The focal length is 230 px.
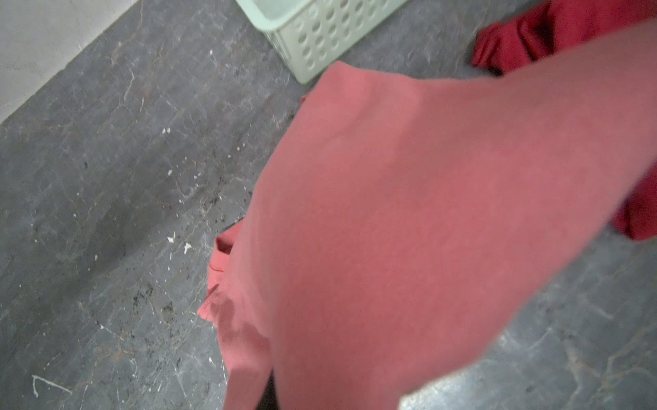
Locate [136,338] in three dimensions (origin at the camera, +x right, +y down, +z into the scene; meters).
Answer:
(-0.199, 0.140, 0.258)

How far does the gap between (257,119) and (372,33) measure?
149 millimetres

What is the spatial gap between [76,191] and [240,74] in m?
0.270

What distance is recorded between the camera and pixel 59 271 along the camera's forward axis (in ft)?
0.981

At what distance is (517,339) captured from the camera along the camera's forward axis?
0.178 m

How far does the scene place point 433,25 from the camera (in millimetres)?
229

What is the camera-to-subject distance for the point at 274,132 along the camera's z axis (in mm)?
254

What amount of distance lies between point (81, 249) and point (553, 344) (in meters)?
0.495

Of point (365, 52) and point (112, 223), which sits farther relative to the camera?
point (112, 223)

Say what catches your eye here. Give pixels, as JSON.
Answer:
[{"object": "lifted cloth", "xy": [391, 213]}]

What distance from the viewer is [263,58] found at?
0.892ft

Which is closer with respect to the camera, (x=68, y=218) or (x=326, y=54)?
(x=326, y=54)

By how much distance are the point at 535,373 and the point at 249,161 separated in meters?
0.301

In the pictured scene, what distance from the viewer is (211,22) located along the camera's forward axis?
300 mm

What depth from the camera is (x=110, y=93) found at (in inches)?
12.77

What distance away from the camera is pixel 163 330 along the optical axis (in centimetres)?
25.1

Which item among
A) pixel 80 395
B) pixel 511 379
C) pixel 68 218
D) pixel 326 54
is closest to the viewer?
pixel 511 379

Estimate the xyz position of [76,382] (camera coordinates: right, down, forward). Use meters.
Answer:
(-0.277, 0.195, 0.268)
